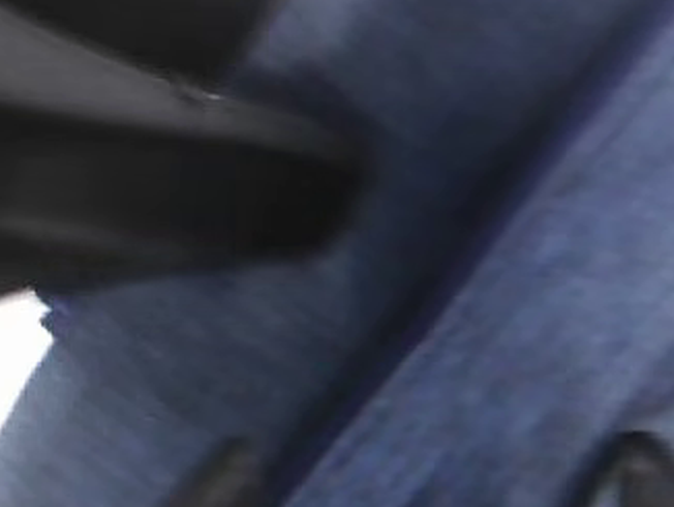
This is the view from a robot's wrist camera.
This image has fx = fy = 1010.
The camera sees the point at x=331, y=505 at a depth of one hundred thirty millimetres.
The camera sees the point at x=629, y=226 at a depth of one hundred twenty-four millimetres.
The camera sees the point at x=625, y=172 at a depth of one hundred twenty-two millimetres.
